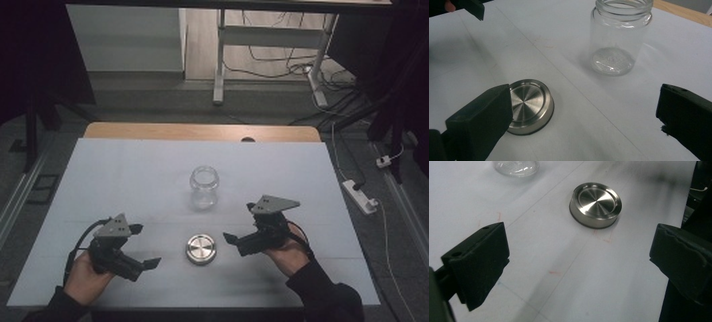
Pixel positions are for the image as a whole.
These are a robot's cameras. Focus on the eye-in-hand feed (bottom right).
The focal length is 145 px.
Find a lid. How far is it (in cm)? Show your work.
Location: (596, 203)
Edges: (572, 196), (618, 214)
Span in the image = √((618 - 572)² + (214 - 196)²) = 49 px
Real span ≈ 6.7 cm
Distance = focal length × real span / span in the image = 145 × 6.7 / 49 = 19.8 cm
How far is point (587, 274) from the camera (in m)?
0.166
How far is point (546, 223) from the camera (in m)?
0.193
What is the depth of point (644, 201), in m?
0.246
